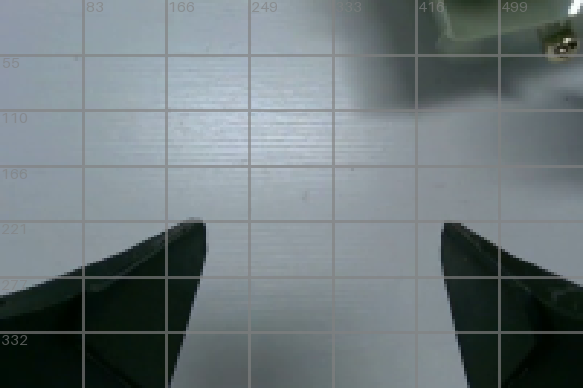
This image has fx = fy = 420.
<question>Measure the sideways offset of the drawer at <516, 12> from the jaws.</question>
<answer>15.1 centimetres to the right, roughly.</answer>
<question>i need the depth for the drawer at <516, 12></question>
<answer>The drawer at <516, 12> sits about 34.2 centimetres away.</answer>
